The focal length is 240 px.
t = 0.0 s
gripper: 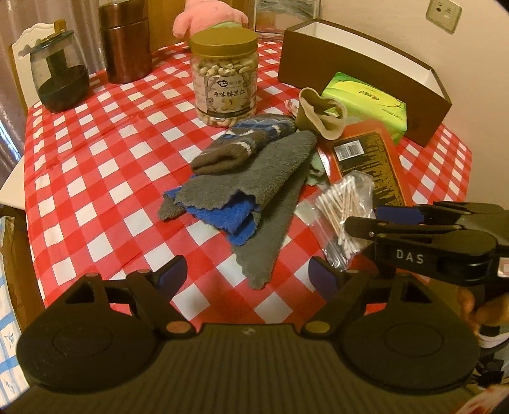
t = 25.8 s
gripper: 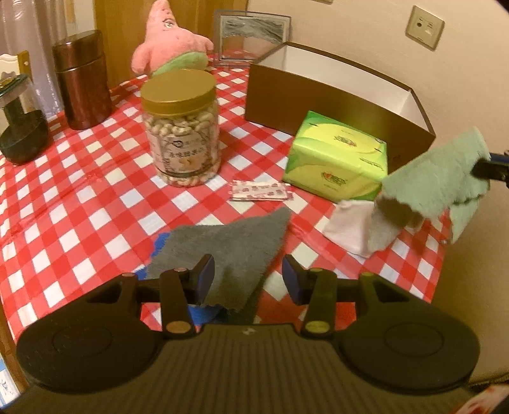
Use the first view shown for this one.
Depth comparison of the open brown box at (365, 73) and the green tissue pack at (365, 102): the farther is the open brown box.
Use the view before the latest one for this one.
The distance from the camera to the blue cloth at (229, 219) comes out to 22 cm.
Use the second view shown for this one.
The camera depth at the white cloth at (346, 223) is 27 cm.
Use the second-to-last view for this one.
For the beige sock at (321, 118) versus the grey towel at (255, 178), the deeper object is the beige sock.
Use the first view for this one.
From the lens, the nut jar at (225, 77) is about 28 cm away.
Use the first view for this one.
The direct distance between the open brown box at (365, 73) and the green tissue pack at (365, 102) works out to 11 cm.
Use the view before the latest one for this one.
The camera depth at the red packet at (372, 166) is 26 cm.
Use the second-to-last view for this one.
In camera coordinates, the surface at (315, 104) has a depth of 24 cm.
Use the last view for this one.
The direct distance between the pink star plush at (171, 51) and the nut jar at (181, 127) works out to 32 cm.
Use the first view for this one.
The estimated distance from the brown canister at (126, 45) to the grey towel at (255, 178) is 43 cm.
